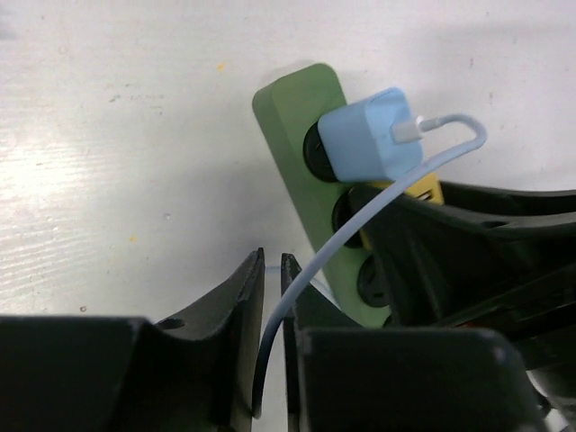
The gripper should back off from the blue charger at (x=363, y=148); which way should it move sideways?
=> left
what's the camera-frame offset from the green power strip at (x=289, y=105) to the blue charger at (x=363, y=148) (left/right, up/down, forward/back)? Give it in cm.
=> right: 3.6 / down: 2.8 / back: 1.9
